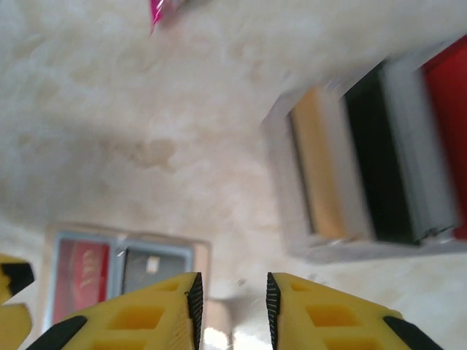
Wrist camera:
remaining stroke from the gripper tips to the holder located at (202, 259) = 11 cm.
the rack located at (372, 175) camera depth = 15 cm.
the rack located at (372, 175) lateral offset from jaws = 7 cm right.
